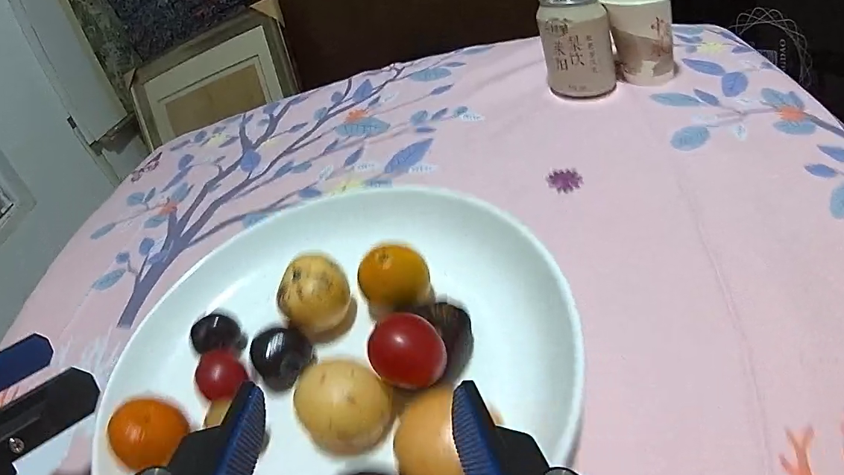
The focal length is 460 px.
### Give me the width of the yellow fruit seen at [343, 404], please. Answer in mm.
45mm

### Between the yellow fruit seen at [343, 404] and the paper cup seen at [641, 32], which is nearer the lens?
the yellow fruit

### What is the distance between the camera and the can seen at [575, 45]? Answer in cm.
31.9cm

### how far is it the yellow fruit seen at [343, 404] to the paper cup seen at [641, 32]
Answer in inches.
14.8in

